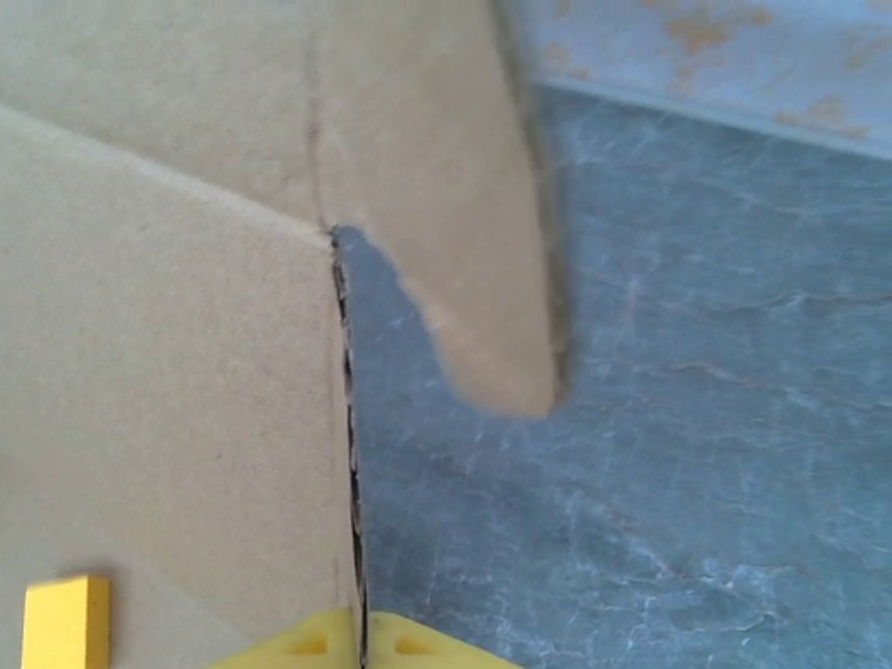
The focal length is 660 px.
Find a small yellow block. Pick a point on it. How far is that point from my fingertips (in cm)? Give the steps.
Where the fingertips would meet: at (368, 645), depth ≈ 9.3 cm
Small yellow block: at (66, 612), depth ≈ 27.3 cm
Ahead = object depth - fingertip depth = 27.3 - 9.3 = 18.0 cm
Right of the fingertips ≈ -12.6 cm
Down from the fingertips ≈ 5.5 cm
Distance = √(ahead² + right² + down²) = √(18.0² + (-12.6)² + 5.5²) = 22.6 cm
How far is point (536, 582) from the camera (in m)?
0.263
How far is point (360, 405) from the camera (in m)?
0.313
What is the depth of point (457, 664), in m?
0.075
